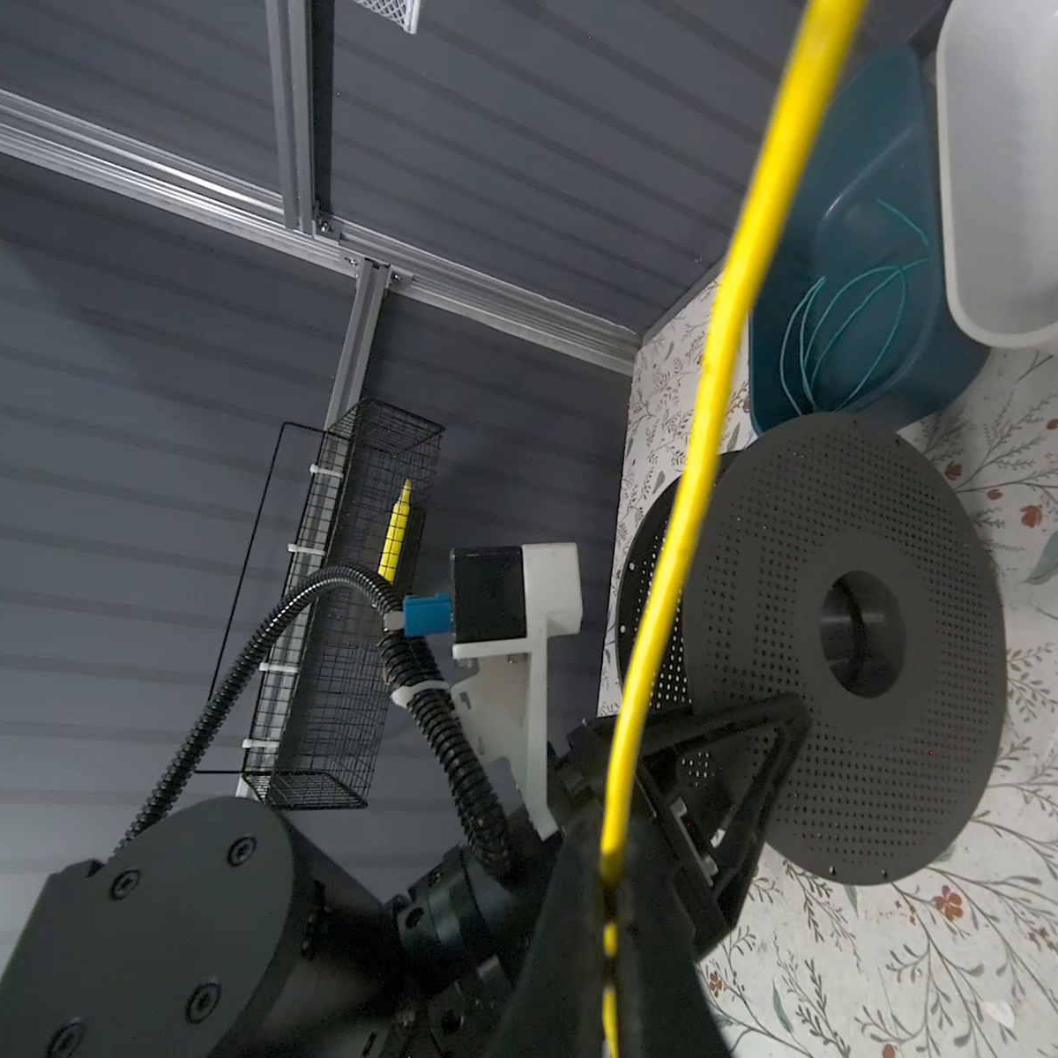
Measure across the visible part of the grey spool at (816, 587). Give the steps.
True span: about 19.1 cm
Opposite edges: (741, 453), (956, 835)
Span in pixels = sqrt((956 - 741)^2 + (835 - 453)^2) = 438 px
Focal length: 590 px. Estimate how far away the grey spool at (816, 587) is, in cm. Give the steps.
Depth = focal length * true span / span in pixels = 590 * 19.1 / 438 = 25.7 cm
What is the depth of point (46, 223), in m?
0.644
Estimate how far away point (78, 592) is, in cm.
60.5
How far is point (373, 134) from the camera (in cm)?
61.8
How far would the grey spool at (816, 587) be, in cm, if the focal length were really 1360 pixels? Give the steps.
Depth = focal length * true span / span in pixels = 1360 * 19.1 / 438 = 59.3 cm
